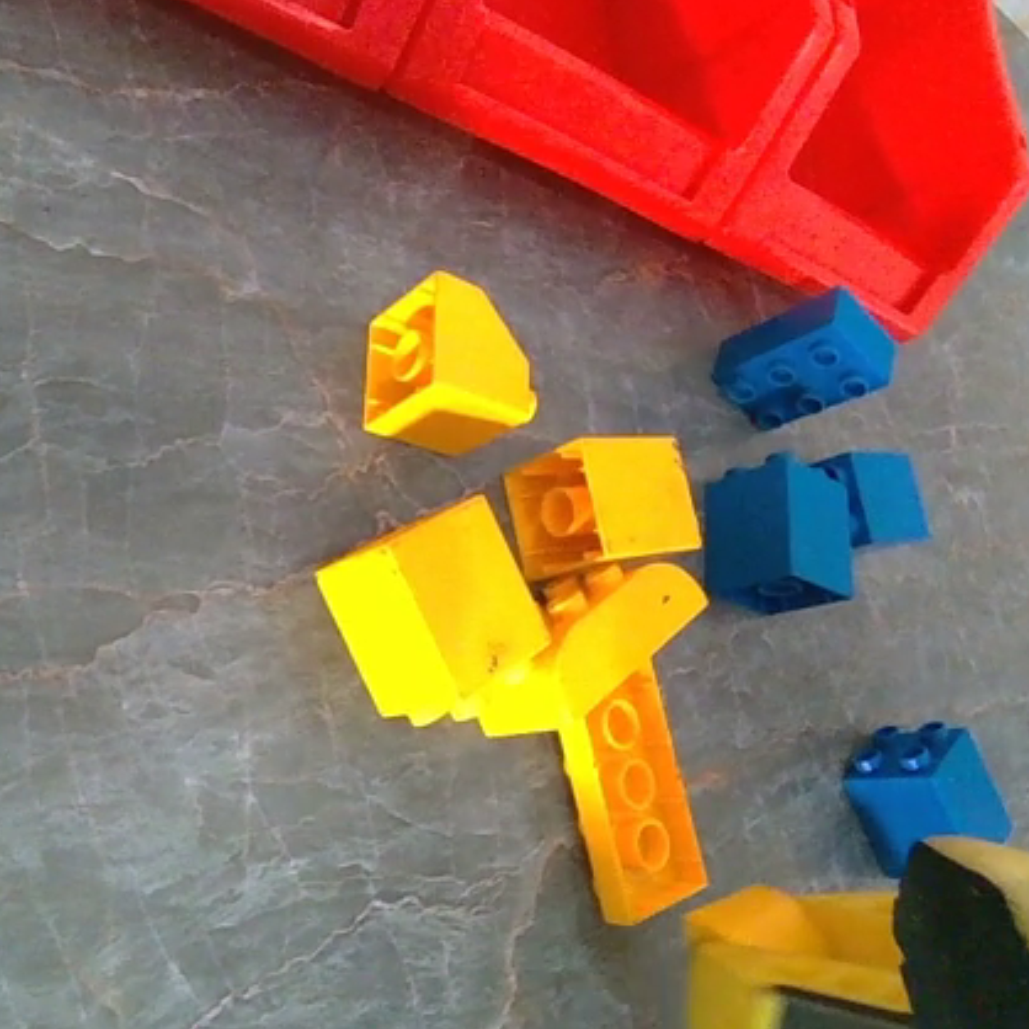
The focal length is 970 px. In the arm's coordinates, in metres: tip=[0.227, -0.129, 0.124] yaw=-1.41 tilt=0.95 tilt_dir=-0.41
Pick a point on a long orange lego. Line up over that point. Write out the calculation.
Long orange lego: pixel (633, 791)
Going straight down, the gripper lands at: (60, 868)
Error right in the picture: about 0.145 m
Error up in the picture: about 0.016 m
Picture right, in the arm's axes = (cos(yaw), sin(yaw)) = (cos(-1.41), sin(-1.41)) = (0.160, -0.987)
Picture up, in the arm's axes = (-sin(yaw), cos(yaw)) = (0.987, 0.160)
Move = error right * picture right + error up * picture up = 0.145 * (0.160, -0.987) + 0.016 * (0.987, 0.160) = (0.039, -0.141) m
Target = tip + move = (0.227, -0.129) + (0.039, -0.141) = (0.266, -0.270) m
Distance to move = sqrt(0.039^2 + (-0.141)^2) = 0.146 m
Lined up already (within 0.02 m)? 0.146 >= 0.02, so no
